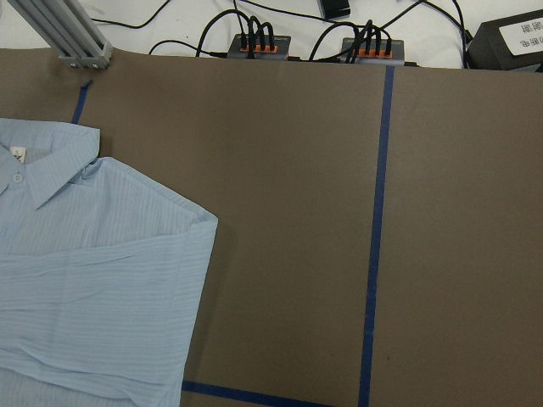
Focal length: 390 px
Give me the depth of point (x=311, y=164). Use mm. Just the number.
465
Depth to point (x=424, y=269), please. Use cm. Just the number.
41.5
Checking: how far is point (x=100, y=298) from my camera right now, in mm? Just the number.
444
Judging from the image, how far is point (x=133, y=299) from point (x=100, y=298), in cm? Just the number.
3.9
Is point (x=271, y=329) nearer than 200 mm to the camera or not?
No
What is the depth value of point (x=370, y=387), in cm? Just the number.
38.7
